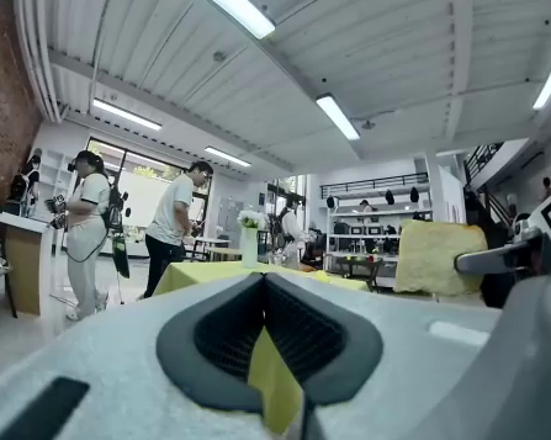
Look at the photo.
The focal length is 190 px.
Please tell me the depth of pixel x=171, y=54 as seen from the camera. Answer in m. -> I'd say 1.511 m.
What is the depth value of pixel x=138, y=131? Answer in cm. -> Close to 341.0 cm.
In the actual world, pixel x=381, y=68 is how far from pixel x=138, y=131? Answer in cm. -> Somewhere around 493.8 cm.
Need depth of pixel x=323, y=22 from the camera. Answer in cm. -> About 116.4 cm from the camera.
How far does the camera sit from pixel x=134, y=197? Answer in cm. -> Looks like 401.5 cm.
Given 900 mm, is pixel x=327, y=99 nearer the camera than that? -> No
